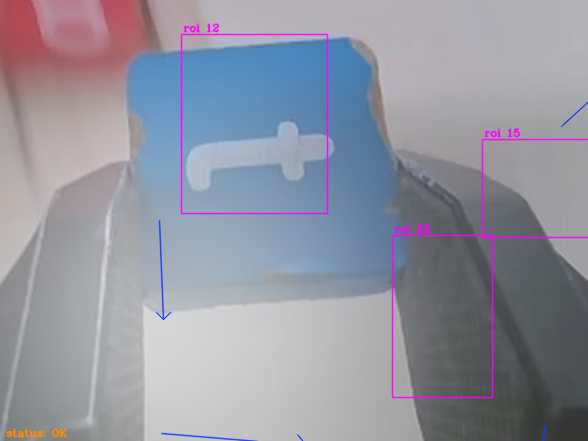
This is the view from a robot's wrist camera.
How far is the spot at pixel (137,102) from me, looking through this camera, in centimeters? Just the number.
9.8

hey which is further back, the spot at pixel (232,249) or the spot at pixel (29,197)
spot at pixel (29,197)

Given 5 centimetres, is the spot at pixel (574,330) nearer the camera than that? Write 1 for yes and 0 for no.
0

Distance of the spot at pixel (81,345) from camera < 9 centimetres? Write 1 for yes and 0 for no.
1

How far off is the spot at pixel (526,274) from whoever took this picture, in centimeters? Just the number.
7.1

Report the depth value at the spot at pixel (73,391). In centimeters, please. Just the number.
6.1

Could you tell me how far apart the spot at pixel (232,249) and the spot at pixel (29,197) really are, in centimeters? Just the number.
6.4

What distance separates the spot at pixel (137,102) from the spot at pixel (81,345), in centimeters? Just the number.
4.2

